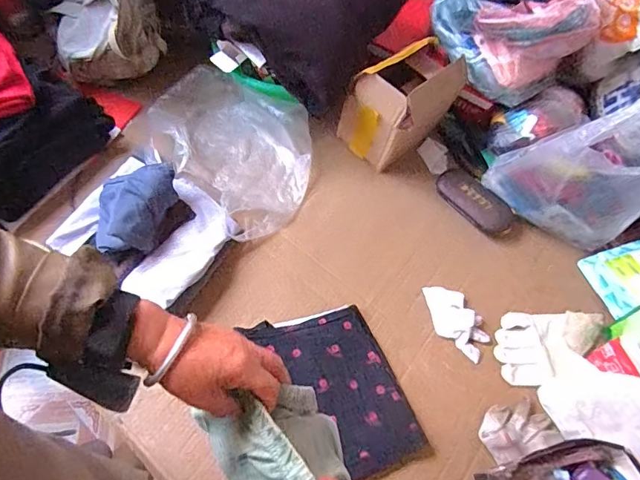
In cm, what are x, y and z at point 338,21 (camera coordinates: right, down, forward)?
(3.6, -44.7, 89.7)

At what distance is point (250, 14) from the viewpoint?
857 millimetres

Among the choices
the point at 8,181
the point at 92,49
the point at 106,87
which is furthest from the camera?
the point at 106,87

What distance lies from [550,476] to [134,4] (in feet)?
3.681

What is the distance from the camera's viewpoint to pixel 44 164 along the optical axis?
33.71 inches

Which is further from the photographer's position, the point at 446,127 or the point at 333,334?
the point at 446,127

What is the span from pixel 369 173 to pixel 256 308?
1.271 ft

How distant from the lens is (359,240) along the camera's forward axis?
0.958 metres

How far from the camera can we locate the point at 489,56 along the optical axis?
3.050 ft

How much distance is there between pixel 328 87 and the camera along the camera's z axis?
96.3 centimetres

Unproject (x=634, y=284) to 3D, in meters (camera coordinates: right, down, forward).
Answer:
(0.586, 0.078, 0.940)

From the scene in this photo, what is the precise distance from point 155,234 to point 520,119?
2.598 ft

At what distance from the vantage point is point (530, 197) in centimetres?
93.5

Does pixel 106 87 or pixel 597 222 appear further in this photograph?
pixel 106 87

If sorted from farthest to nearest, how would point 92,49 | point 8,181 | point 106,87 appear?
point 106,87
point 92,49
point 8,181

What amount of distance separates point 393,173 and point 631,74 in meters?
0.491

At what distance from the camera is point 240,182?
989mm

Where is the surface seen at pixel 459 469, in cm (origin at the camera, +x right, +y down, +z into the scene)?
(21.7, 36.1, 79.4)

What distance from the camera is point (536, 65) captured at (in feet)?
3.039

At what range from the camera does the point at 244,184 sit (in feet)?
3.234

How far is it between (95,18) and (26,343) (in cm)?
85.1

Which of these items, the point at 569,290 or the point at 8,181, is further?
the point at 569,290

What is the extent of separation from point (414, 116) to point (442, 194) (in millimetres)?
189
